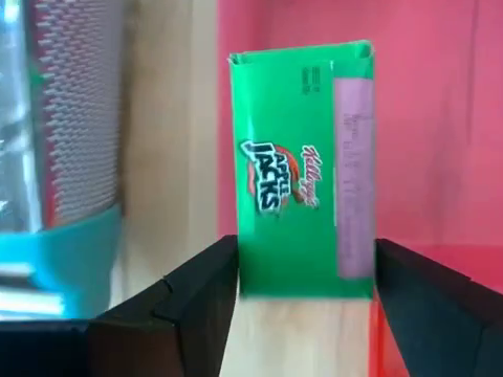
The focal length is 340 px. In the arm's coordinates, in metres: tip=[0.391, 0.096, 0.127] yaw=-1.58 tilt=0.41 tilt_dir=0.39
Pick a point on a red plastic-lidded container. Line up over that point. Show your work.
Red plastic-lidded container: pixel (493, 69)
Going straight down, the gripper lands at: (306, 251)
Offset right in the picture ~ 0.102 m
Offset up in the picture ~ 0.093 m
Picture right, in the arm's axes = (cos(yaw), sin(yaw)) = (cos(-1.58), sin(-1.58)) = (-0.009, -1.000)
Picture up, in the arm's axes = (-sin(yaw), cos(yaw)) = (1.000, -0.009)
Move = offset right * picture right + offset up * picture up = 0.102 * (-0.009, -1.000) + 0.093 * (1.000, -0.009) = (0.092, -0.103) m
Goal = tip + move = (0.391, 0.096) + (0.092, -0.103) = (0.483, -0.007) m
Length of the move = sqrt(0.092**2 + (-0.103)**2) = 0.138 m
Lined up before the move (within 0.02 m)? 0.138 >= 0.02, so no
